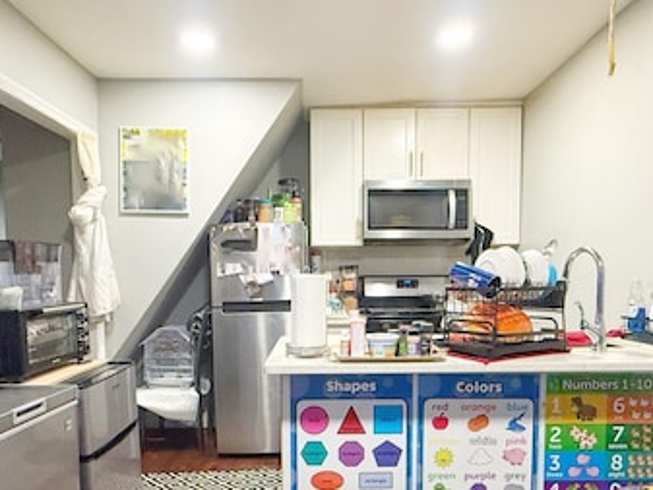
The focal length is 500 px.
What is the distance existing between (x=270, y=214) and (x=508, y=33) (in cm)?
170

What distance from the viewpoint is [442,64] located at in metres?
3.14

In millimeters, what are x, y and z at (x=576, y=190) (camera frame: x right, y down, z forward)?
(1424, -284, 2941)

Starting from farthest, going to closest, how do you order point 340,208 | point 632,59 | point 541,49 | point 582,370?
1. point 340,208
2. point 541,49
3. point 632,59
4. point 582,370

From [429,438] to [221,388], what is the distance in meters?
1.82

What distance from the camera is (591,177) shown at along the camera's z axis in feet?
9.07

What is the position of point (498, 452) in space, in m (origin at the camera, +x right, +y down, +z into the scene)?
(0.60, 0.73, 1.67)

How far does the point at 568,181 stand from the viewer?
9.99 ft

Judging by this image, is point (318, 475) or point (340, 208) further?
point (340, 208)

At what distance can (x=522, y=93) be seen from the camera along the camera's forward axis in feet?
12.0

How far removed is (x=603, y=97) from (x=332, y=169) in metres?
1.76

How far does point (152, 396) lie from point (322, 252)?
167 centimetres

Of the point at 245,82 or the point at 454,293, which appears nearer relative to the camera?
the point at 454,293

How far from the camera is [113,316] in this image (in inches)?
124

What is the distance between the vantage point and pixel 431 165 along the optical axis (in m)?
3.79

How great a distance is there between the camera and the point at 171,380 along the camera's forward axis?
10.9 feet

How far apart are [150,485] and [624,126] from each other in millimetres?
3044

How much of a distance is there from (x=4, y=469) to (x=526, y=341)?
1591mm

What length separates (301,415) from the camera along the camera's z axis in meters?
1.65

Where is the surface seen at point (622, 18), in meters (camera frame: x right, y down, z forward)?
(1.38, -1.03, 2.52)

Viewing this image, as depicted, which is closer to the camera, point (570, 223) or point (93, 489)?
point (93, 489)

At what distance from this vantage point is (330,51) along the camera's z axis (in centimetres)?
292

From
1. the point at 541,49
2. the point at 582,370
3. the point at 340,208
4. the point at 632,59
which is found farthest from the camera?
the point at 340,208
